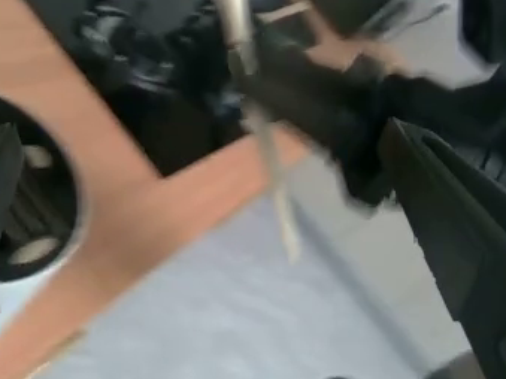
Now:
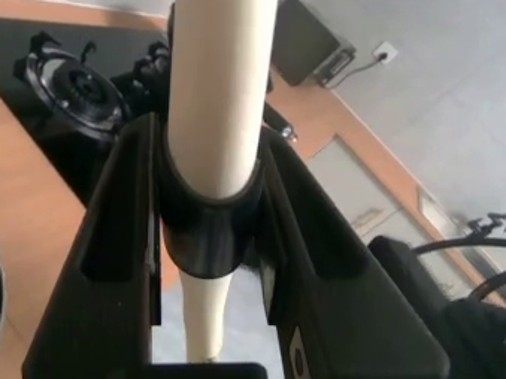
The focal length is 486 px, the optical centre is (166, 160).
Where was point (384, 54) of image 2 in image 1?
[444, 5]
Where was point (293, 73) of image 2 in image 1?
[344, 26]
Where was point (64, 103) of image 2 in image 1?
[118, 57]
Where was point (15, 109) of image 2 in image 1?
[78, 62]
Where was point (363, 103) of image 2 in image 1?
[419, 56]
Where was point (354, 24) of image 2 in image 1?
out of view
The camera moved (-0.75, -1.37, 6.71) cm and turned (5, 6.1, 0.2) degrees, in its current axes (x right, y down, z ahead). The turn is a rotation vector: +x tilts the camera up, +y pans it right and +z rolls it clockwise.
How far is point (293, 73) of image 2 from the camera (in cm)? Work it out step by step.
Same point in image 1: (344, 26)
Lens distortion: small
Without the rotation = (344, 26) rotated by (-5, -6.1, -0.2) degrees = (284, 74)
Disparity in x = 284 − 293 = -9 px, too small to triangulate
Depth ≈ 170.9 cm
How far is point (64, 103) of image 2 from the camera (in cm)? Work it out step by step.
Same point in image 1: (118, 57)
Lens distortion: small
Without the rotation = (118, 57) rotated by (-5, -6.1, -0.2) degrees = (66, 100)
Disparity in y = 100 − 103 = -3 px, too small to triangulate
Depth ≈ 73.3 cm
